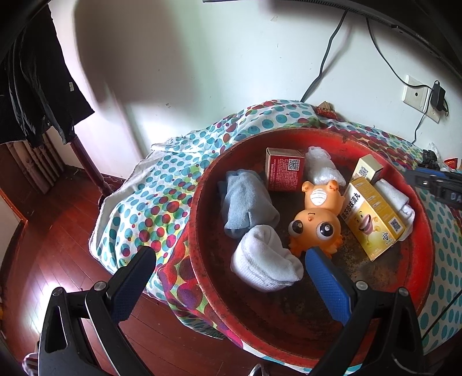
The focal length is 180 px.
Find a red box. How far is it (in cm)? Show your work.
Pixel: (285, 173)
Edges: (264, 168), (303, 171)
Size in the image = √((303 − 264)² + (171 − 168)²) = 39 px
Real size ≈ 4.6 cm
Distance = focal length × real size / size in the image = 180 × 4.6 / 39 = 21.2 cm
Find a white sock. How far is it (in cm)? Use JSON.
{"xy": [262, 263], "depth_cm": 12.3}
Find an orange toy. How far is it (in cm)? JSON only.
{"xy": [316, 223], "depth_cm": 14.6}
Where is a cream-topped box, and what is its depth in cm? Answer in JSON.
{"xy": [369, 169], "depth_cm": 16.6}
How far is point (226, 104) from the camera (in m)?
0.488
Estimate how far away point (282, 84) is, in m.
0.386
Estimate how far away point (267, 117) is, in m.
0.343
